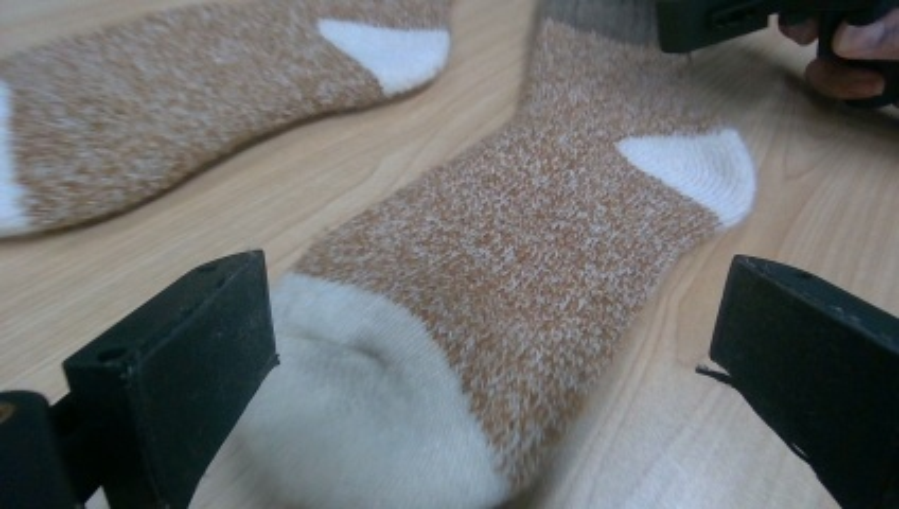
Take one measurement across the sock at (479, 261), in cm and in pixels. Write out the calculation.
True size ≈ 9.0 cm
Edges: (404, 188), (599, 378)
Size in the image = √((599 - 404)² + (378 - 188)²) = 272 px
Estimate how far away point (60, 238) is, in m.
0.146
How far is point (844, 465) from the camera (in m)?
0.066
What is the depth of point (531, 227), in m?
0.159
